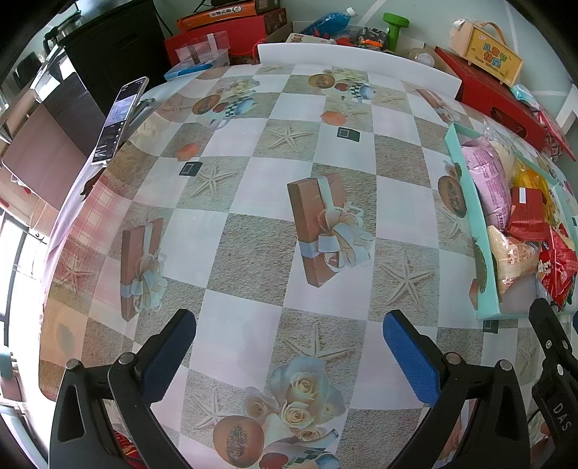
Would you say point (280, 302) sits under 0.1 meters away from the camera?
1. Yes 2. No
2.
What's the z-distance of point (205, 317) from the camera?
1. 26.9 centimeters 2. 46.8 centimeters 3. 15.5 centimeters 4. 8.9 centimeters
3.
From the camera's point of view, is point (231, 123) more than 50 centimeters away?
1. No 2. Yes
1.
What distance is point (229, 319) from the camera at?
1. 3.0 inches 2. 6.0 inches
2.
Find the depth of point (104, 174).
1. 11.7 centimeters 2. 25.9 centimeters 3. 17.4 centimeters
3.
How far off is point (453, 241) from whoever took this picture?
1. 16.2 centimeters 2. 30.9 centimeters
1.
